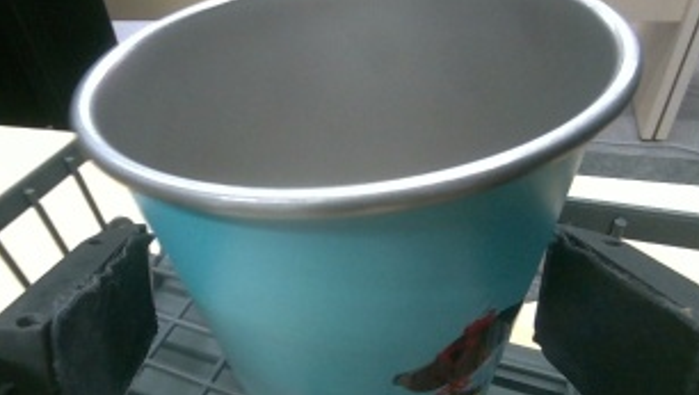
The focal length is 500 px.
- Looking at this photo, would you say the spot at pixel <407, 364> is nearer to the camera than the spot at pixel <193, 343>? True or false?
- True.
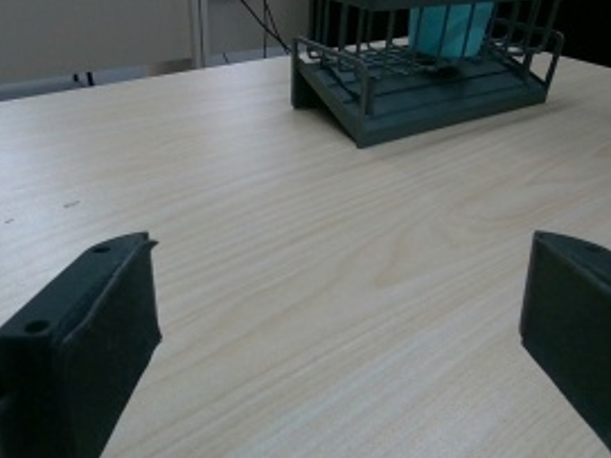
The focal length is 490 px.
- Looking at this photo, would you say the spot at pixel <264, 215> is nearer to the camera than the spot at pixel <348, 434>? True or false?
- False.
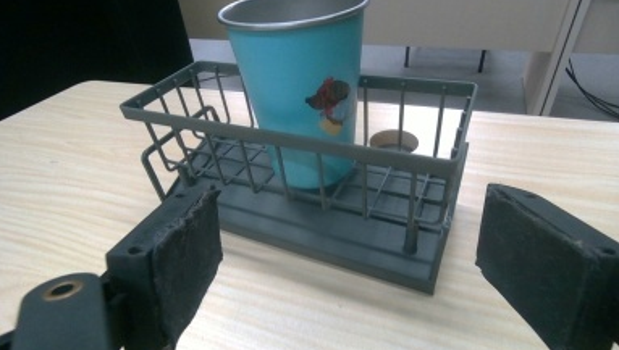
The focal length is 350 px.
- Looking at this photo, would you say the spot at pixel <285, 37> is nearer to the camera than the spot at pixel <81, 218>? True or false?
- True.
